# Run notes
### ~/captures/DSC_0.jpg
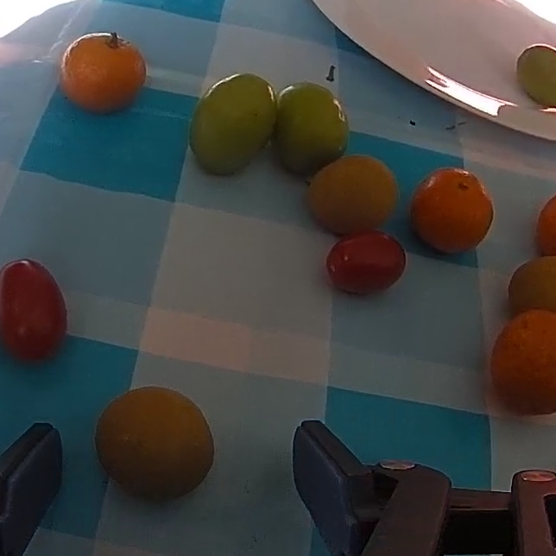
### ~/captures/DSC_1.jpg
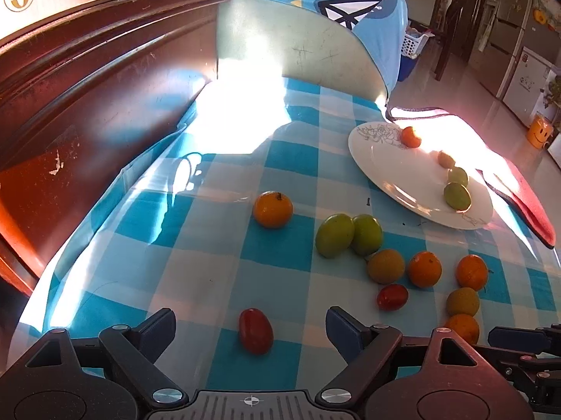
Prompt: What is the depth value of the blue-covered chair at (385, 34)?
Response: 13.1 inches

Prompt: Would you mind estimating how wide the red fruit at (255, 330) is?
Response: 0.9 inches

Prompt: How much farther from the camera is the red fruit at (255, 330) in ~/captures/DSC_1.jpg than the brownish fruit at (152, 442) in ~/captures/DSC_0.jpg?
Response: 0.9 inches

